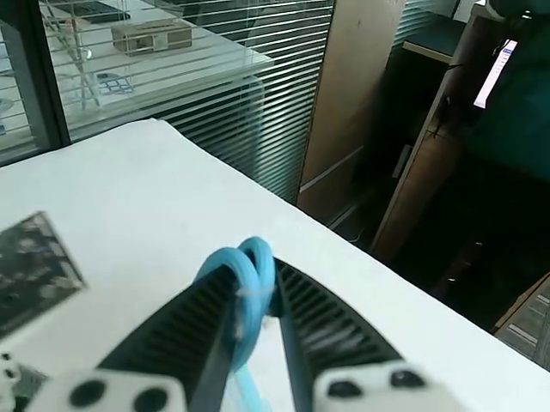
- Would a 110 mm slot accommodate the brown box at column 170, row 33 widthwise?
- yes
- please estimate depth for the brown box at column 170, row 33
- Its depth is about 75.0 cm.
